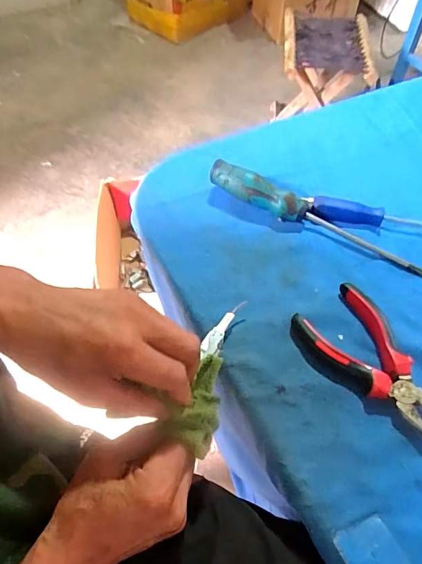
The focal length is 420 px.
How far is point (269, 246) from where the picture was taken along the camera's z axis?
0.450 metres

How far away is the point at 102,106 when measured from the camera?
1.734 metres

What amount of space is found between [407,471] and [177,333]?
21.4cm

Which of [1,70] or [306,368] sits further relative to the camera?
[1,70]

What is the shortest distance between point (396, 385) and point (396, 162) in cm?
31.3

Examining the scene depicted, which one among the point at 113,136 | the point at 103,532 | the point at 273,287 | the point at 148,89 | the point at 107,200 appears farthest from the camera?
the point at 148,89

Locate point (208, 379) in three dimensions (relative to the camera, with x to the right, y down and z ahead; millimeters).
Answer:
(-1, 85, 337)

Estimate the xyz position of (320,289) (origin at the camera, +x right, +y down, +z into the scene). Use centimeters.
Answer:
(11.0, 1.3, 41.2)

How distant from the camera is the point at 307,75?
1.364 metres

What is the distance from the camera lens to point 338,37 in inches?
57.14

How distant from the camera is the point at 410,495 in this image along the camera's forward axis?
0.946 feet

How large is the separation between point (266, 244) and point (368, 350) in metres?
0.154

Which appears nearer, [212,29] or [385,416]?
[385,416]

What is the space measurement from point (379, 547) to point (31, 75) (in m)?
2.034

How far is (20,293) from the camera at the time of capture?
11.57 inches

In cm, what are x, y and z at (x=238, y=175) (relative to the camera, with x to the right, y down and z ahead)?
(3.2, -10.2, 47.1)

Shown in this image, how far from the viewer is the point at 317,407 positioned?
33.3 centimetres

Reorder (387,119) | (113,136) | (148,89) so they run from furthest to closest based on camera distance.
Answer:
1. (148,89)
2. (113,136)
3. (387,119)

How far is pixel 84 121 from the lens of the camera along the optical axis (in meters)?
1.683

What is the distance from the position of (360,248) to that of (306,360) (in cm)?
15.0

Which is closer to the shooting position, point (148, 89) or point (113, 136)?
point (113, 136)

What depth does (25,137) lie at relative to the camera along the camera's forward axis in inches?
63.55

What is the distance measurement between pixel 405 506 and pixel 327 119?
480 millimetres
